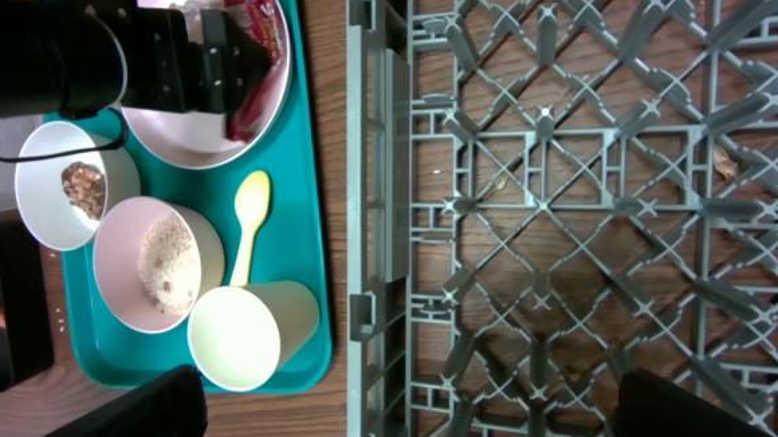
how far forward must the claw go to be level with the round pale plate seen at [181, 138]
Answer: 33.0cm along the approach axis.
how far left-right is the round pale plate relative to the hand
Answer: It's 21.5cm left.
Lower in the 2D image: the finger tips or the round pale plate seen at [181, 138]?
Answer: The finger tips are lower in the 2D image.
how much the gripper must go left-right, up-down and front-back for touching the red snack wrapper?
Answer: 12.4cm left, 8.7cm up and 32.8cm forward, relative to the hand.
